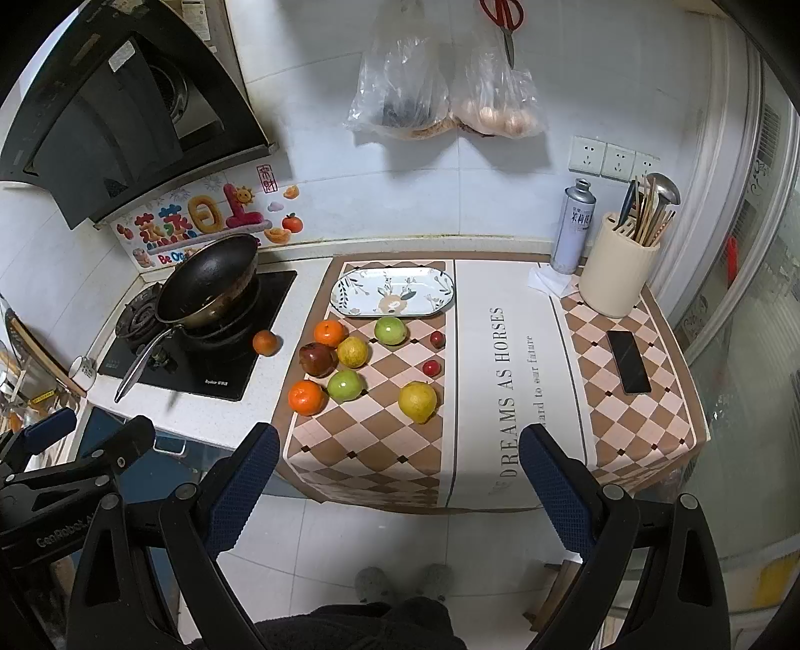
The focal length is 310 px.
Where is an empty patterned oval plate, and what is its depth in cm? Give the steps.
Pixel: (392, 293)
Edges: (330, 293), (455, 290)
Apparent size = sqrt((455 - 330)**2 + (293 - 290)**2) = 125 px
True size ~ 28.4 cm
Depth = focal length * true size / apparent size = 310 * 28.4 / 125 = 70.4 cm
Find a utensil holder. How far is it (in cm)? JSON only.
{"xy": [620, 269], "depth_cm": 50.2}
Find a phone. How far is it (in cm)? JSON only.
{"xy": [629, 361], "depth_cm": 50.8}
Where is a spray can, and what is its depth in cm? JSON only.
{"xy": [573, 228], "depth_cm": 59.5}
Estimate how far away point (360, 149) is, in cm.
60.0
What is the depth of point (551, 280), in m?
0.66
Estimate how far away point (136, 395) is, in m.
0.60
